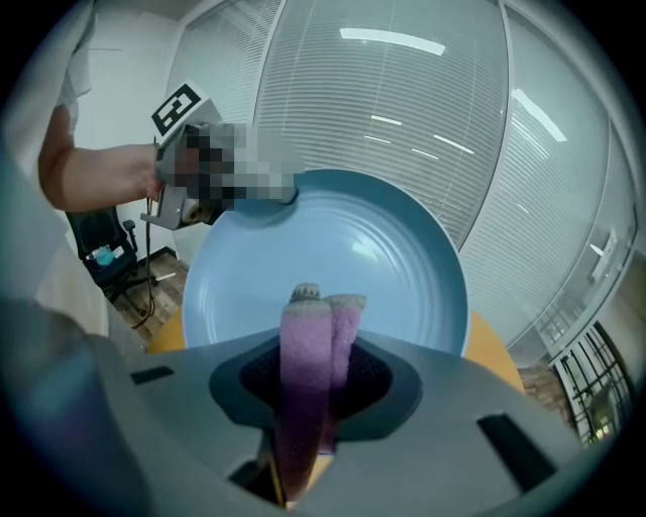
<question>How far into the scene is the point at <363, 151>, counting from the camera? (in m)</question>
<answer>The depth is 0.525 m.</answer>
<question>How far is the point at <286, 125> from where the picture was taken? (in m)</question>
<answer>Depth: 0.556 m.</answer>
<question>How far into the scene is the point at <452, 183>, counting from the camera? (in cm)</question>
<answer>Depth: 45.9 cm.</answer>
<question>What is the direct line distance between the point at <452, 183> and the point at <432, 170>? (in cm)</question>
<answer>approx 10.1 cm</answer>
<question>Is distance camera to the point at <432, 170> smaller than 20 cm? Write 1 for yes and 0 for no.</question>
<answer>0</answer>
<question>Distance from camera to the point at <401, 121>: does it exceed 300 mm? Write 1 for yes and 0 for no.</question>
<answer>1</answer>
